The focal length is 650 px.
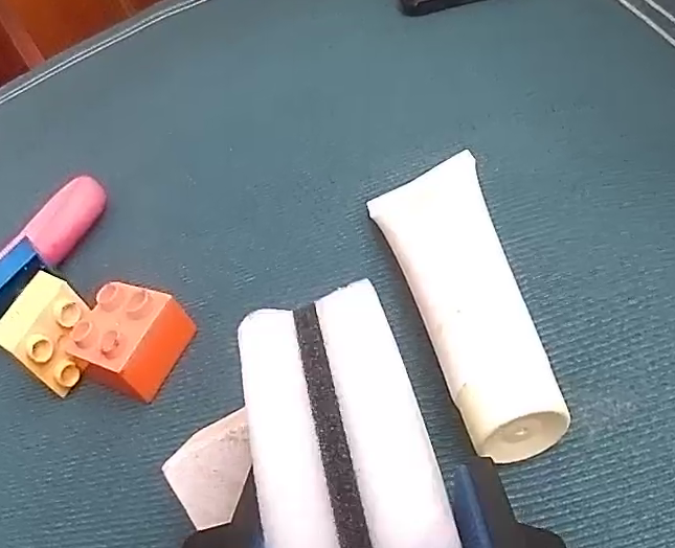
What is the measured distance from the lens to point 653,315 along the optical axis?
158 mm

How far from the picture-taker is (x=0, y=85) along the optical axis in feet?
4.096

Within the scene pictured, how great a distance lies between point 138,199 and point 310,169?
8.7cm

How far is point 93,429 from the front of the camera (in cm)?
20.0

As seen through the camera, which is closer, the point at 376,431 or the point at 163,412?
the point at 376,431

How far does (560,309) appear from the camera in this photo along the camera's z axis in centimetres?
17.0

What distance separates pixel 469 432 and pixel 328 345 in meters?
0.043

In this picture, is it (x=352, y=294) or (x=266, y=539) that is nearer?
(x=266, y=539)

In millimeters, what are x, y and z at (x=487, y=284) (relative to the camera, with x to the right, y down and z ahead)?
(37, 3, 156)

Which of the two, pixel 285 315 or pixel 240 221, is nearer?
pixel 285 315

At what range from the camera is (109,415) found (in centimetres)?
20.1

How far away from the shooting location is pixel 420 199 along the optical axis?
194 mm

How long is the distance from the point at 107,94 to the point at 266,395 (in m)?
0.348

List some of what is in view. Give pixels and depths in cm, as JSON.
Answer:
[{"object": "white tube", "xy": [467, 306], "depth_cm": 15.3}]

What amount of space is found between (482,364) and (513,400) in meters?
0.012

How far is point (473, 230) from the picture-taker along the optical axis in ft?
0.565

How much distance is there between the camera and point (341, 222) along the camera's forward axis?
226mm

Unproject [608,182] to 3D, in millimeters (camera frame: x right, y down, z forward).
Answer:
(88, -31, 196)
